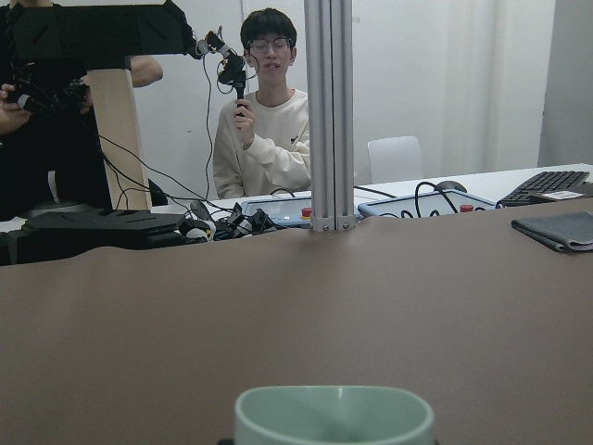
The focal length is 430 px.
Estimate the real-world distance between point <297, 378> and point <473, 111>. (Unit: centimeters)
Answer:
Approx. 258.3 cm.
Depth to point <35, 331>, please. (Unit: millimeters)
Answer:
Approx. 440 mm.
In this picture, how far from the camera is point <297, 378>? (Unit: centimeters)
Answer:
Approx. 34.9 cm.
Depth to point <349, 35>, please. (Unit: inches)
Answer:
Approx. 23.7 in.
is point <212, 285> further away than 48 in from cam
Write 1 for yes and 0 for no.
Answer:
0
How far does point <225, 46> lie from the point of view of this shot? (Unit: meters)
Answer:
Approx. 1.198 m.
